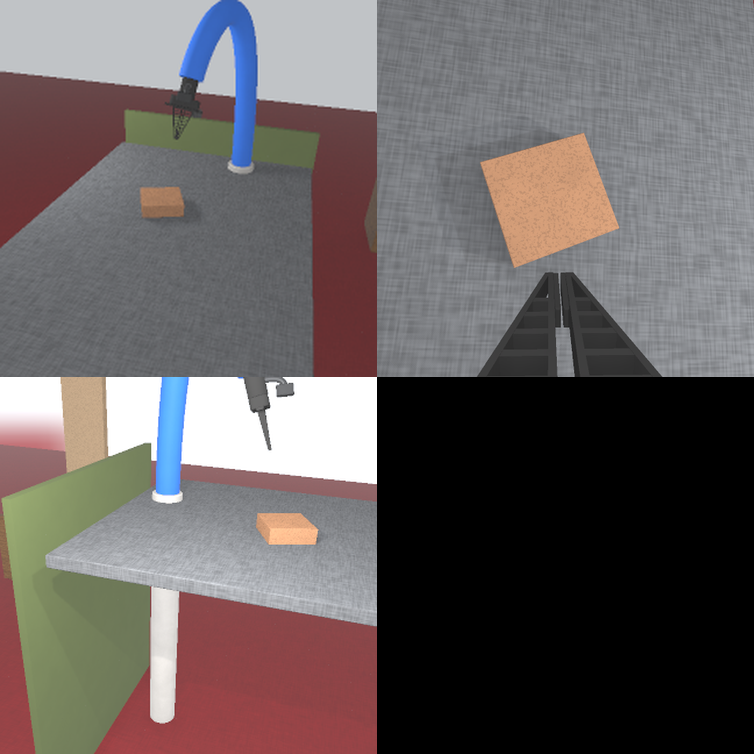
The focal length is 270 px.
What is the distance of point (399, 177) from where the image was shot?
0.914 ft

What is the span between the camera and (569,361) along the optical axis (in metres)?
0.288

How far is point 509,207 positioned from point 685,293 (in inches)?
9.33

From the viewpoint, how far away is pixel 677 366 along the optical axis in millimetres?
314

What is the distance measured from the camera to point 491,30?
1.089 ft

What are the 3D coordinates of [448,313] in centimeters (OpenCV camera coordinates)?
(-12.1, 12.9, 26.8)

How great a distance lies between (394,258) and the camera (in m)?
0.265

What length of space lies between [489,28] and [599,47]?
144 mm

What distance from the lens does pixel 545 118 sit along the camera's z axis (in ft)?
1.077

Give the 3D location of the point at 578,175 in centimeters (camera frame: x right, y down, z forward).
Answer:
(1.3, -1.4, 28.5)

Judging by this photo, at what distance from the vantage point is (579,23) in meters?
0.362

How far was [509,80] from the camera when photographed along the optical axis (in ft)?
1.070

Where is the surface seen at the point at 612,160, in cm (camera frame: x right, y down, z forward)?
(5.8, -3.5, 33.9)

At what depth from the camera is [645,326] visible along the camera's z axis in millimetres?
313
